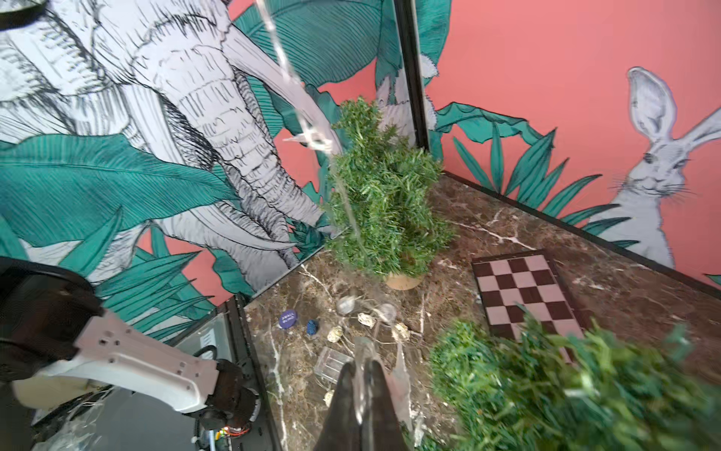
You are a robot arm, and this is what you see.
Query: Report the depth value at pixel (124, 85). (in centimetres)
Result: 43.2 centimetres
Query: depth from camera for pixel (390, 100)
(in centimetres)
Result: 72.8 centimetres
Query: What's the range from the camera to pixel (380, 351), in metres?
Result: 0.508 metres
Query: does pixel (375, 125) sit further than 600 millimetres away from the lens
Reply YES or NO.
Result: NO
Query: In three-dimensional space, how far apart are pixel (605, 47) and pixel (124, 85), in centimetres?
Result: 78.3 centimetres
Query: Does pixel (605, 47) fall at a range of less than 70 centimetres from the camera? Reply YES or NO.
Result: YES
